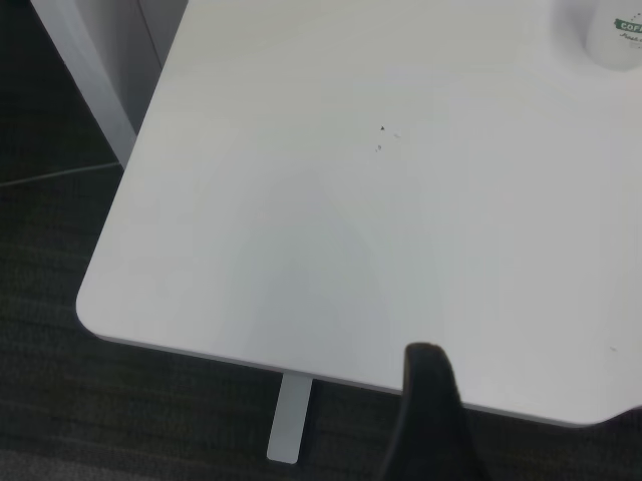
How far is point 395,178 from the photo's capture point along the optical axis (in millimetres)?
543

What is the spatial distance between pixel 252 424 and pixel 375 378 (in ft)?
3.246

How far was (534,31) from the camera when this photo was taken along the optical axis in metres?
0.608

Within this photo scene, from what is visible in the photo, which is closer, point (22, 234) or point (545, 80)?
point (545, 80)

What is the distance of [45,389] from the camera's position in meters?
1.431

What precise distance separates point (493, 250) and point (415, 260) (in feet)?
0.213

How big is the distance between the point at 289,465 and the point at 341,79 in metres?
0.999

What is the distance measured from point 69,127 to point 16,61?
12.46 inches

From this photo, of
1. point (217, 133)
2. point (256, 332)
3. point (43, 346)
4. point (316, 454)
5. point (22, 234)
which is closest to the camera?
point (256, 332)

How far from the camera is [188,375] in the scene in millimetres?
1437

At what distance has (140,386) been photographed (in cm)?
142.9

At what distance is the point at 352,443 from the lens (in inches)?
53.80

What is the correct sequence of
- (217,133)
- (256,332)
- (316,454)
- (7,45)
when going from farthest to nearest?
(7,45), (316,454), (217,133), (256,332)

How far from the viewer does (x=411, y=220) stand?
0.525 metres

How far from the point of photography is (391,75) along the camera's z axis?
58.9 cm

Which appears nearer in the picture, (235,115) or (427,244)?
(427,244)

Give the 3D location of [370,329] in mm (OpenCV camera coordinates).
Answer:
(34, 65, 487)

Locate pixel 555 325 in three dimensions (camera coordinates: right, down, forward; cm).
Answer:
(17.8, 6.1, 48.6)

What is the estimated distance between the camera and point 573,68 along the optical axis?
23.16 inches

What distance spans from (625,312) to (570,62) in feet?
0.819

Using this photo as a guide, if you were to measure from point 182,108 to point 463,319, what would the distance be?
12.62 inches

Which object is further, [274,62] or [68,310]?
[68,310]

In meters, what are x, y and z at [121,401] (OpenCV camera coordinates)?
(-0.470, 0.352, 1.415)
